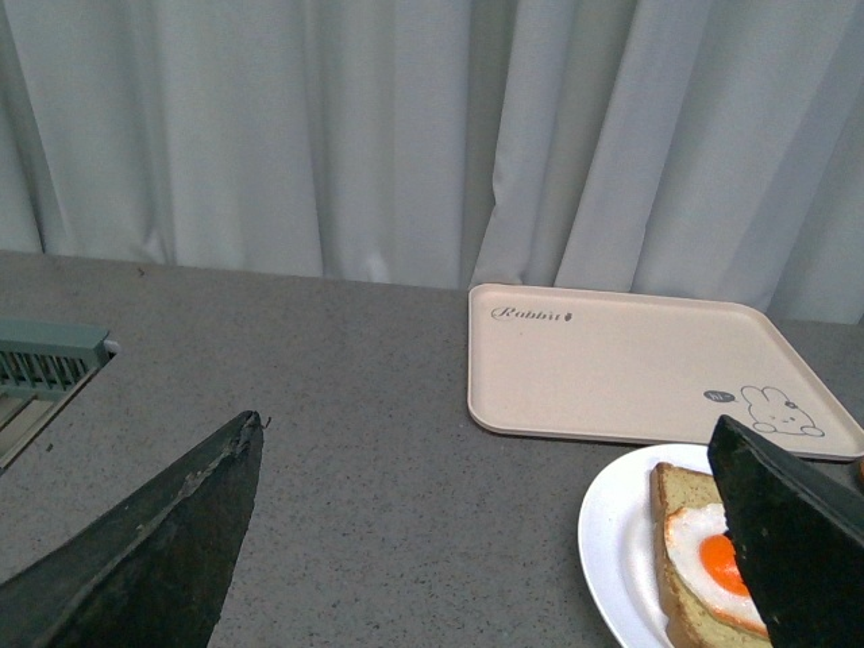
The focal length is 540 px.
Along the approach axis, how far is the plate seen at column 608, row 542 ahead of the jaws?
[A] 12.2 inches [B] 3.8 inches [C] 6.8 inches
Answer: [C] 6.8 inches
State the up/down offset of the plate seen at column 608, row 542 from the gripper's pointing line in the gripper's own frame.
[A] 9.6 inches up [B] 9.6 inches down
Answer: [B] 9.6 inches down
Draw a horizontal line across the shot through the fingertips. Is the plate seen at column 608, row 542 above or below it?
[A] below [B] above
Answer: [A] below
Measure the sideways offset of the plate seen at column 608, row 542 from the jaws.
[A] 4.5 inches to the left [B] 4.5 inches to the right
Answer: [B] 4.5 inches to the right
